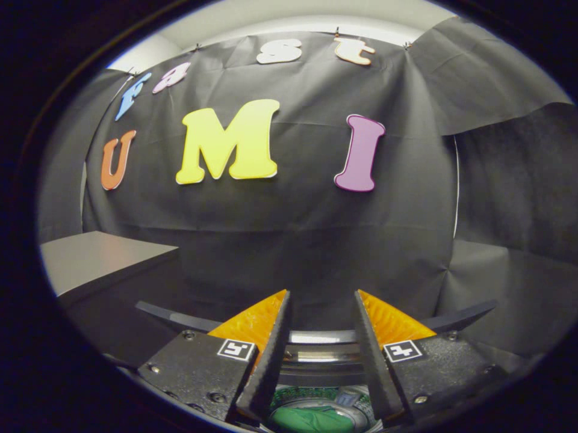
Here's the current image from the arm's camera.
Input: what depth is pixel x=253, y=145 at
Output: 55.7 centimetres
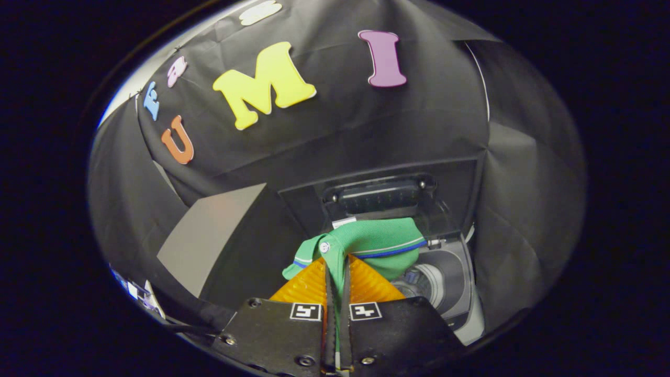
Input: what depth is pixel x=209, y=128 at
Output: 53.4 centimetres
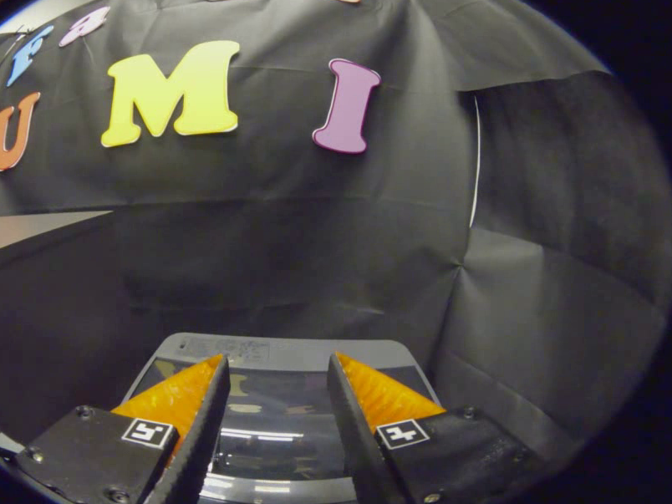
Input: what depth is pixel x=265, y=217 at
Output: 64.8 centimetres
